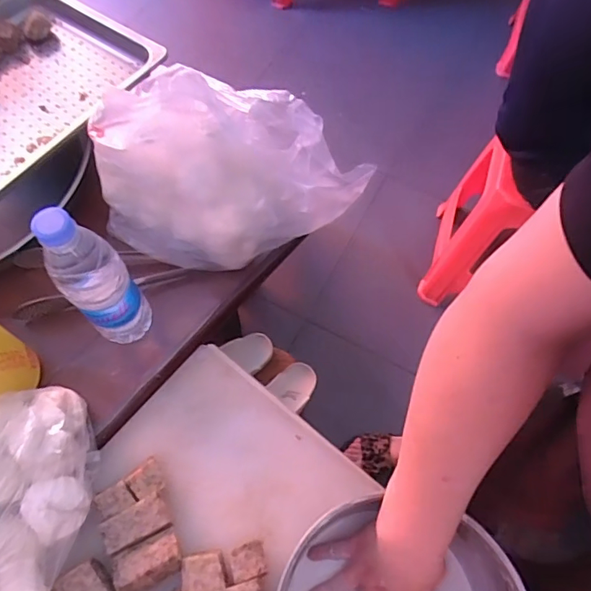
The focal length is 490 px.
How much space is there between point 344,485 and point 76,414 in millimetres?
300

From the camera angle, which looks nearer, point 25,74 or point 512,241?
point 512,241

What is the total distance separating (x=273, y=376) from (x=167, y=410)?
0.490m

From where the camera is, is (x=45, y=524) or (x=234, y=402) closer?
(x=45, y=524)

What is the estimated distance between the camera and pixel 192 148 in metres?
0.525

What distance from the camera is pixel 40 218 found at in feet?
1.360

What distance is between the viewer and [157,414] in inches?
22.40

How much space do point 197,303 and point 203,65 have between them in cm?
218.5

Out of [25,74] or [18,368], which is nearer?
[18,368]

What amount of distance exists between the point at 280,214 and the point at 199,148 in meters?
0.111

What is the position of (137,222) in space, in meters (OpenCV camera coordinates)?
(-0.191, -0.088, 0.597)

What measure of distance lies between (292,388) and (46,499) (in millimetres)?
618

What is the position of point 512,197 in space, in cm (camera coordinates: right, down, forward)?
(48.1, -21.6, 109.3)

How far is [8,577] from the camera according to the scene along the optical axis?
43.2cm

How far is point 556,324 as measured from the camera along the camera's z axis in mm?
278

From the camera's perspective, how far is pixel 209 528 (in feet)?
1.743

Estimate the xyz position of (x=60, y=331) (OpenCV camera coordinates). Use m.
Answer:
(-0.287, 0.044, 0.603)

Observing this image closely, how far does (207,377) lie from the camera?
1.947 feet

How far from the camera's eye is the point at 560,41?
0.860m

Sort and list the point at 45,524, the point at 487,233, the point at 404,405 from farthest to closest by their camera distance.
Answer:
1. the point at 404,405
2. the point at 487,233
3. the point at 45,524

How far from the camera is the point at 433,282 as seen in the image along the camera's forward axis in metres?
1.419

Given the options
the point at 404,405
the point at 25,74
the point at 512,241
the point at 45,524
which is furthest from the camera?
the point at 404,405

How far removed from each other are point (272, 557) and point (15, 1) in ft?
2.764
